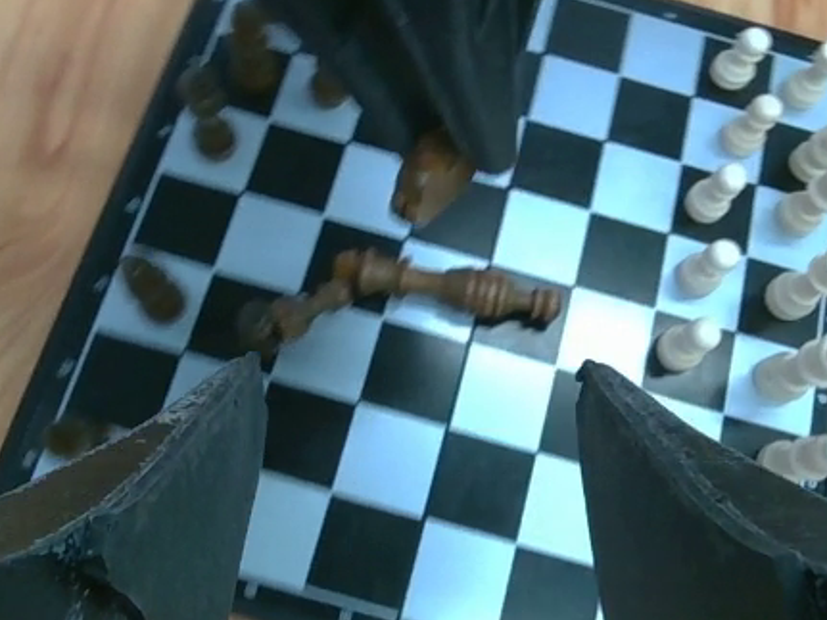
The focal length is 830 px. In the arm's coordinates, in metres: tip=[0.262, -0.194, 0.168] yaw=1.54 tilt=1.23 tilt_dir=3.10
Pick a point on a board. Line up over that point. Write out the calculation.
Board: at (417, 544)
Going straight down, the gripper lands at: (405, 471)
Gap right in the image ≈ 0.005 m
Gap up in the image ≈ -0.024 m
Image right, in the arm's axes = (cos(yaw), sin(yaw)) = (cos(1.54), sin(1.54)) = (0.031, 1.000)
Image up, in the arm's axes = (-sin(yaw), cos(yaw)) = (-1.000, 0.031)
Move = gap right × image right + gap up × image up = 0.005 × (0.031, 1.000) + (-0.024) × (-1.000, 0.031) = (0.024, 0.004) m
Goal = tip + move = (0.262, -0.194) + (0.024, 0.004) = (0.286, -0.190) m
Distance to move = √(0.024² + 0.004²) = 0.024 m
Lined up before moving (within 0.02 m)? 0.024 ≥ 0.02, so no
